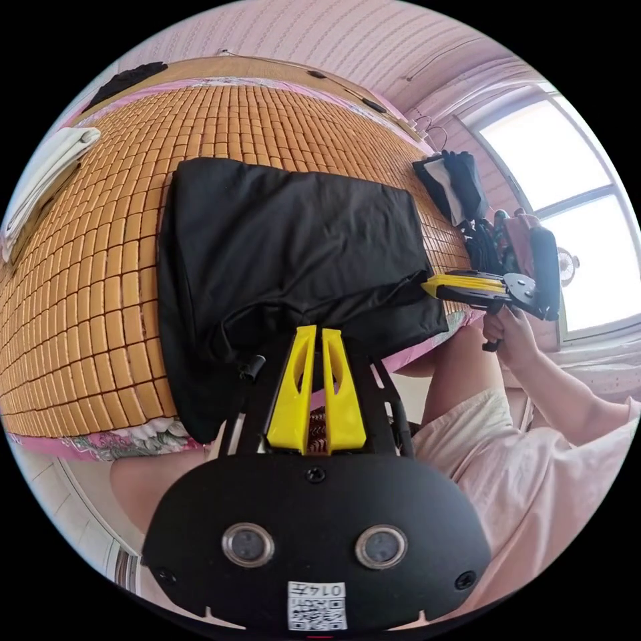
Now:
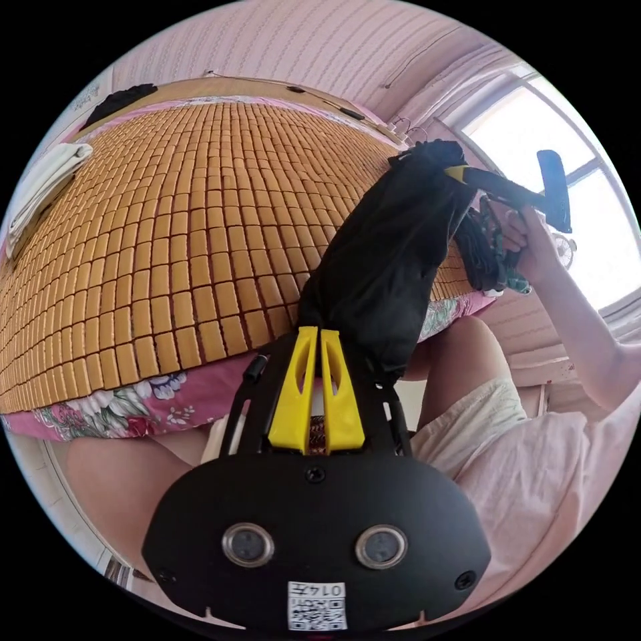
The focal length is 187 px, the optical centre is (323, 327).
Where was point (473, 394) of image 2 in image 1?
[471, 400]
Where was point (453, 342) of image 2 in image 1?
[456, 350]
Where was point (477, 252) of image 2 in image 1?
[486, 265]
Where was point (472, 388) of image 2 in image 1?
[470, 394]
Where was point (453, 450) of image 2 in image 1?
[452, 446]
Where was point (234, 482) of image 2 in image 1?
on the gripper
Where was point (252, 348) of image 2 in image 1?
hidden
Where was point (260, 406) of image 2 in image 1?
on the gripper
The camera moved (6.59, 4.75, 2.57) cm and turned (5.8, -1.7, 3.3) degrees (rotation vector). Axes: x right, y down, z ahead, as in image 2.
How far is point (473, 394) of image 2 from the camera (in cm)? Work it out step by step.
In image 1: (471, 400)
Lens distortion: too large to triangulate
Estimated depth ≈ 24.8 cm
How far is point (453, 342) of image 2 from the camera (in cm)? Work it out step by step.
In image 1: (456, 350)
Lens distortion: too large to triangulate
Estimated depth ≈ 39.2 cm
